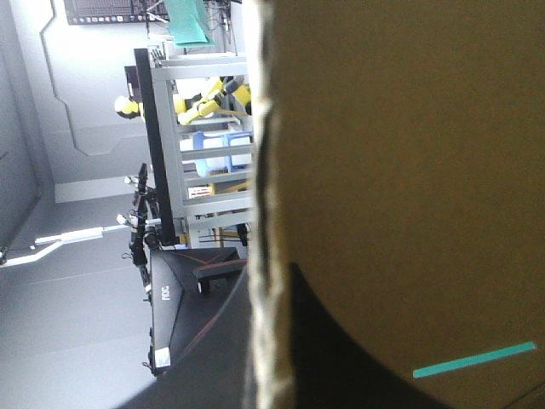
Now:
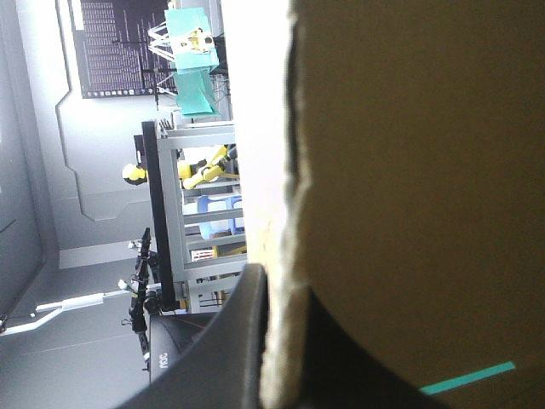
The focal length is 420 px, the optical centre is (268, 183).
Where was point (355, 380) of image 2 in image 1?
on the gripper
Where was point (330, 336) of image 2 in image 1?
on the gripper
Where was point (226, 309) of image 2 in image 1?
on the gripper
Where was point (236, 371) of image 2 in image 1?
on the gripper
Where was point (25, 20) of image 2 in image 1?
out of view
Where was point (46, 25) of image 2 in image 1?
out of view
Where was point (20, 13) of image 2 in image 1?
out of view
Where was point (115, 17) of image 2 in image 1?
out of view
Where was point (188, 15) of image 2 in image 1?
out of view
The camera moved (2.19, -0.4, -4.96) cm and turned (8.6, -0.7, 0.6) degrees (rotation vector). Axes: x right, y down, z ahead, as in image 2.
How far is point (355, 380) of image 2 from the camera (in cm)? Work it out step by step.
Match in image 1: it moves with the camera, so can't triangulate
Depth ≈ 6.5 cm
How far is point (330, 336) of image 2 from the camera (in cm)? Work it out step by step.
Match in image 1: it moves with the camera, so can't triangulate
Depth ≈ 8.0 cm
